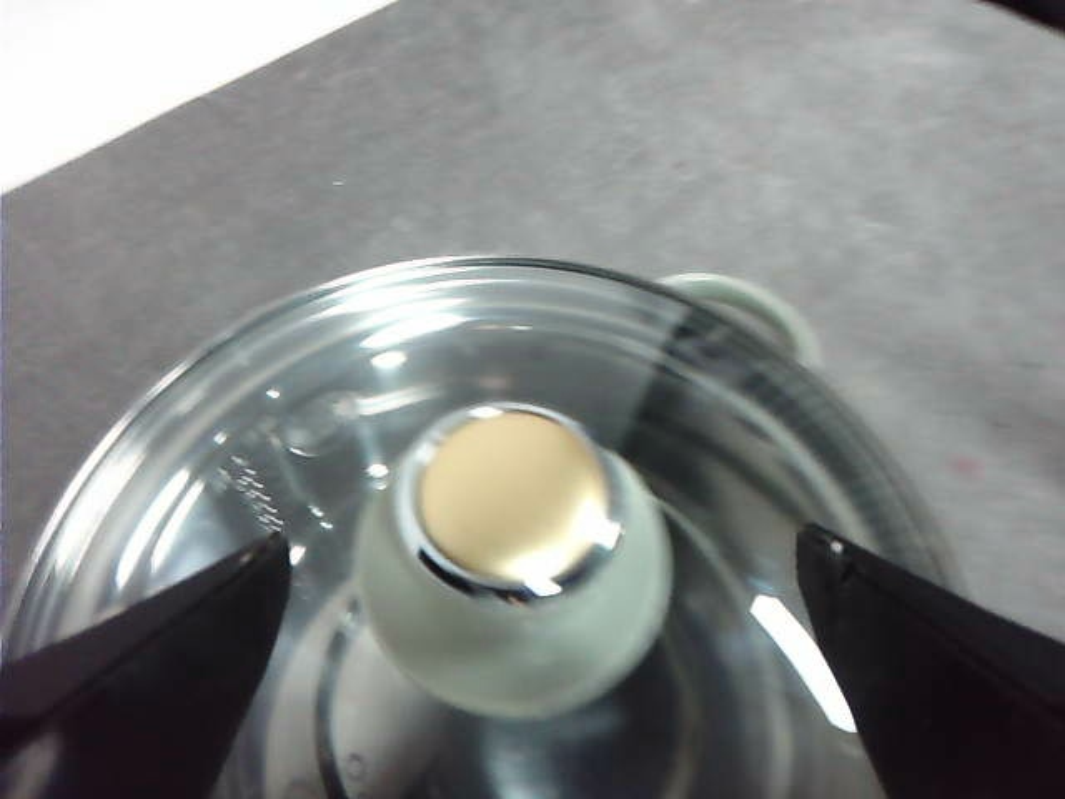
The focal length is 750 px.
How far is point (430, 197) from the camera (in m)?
0.494
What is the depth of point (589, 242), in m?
0.475
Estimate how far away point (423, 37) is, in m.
0.600
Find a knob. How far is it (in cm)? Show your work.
Pixel: (516, 558)
Opposite edges: (396, 472), (635, 664)
Size in pixels = √((635 - 396)² + (664 - 472)²) = 307 px
Real size ≈ 6.7 cm
Depth = focal length · real size / size in pixels = 750 · 6.7 / 307 = 16.4 cm
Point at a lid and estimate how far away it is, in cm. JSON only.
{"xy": [302, 416], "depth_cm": 24.4}
